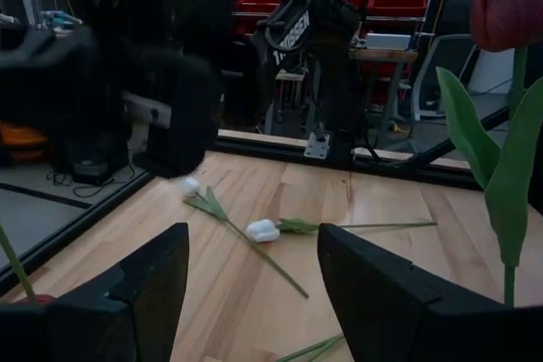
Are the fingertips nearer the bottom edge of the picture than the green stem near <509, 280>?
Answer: no
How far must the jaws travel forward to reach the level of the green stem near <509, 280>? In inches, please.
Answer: roughly 2.2 inches
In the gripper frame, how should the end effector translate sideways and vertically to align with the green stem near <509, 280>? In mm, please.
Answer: right: 146 millimetres, down: 56 millimetres
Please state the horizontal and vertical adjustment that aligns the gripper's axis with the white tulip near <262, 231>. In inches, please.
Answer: right: 1.6 inches, down: 7.2 inches
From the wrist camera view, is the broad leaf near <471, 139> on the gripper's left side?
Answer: no
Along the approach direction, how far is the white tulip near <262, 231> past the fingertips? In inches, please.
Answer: roughly 13.7 inches
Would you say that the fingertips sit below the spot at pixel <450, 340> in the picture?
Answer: no
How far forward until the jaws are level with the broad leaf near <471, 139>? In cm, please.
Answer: roughly 7.6 centimetres
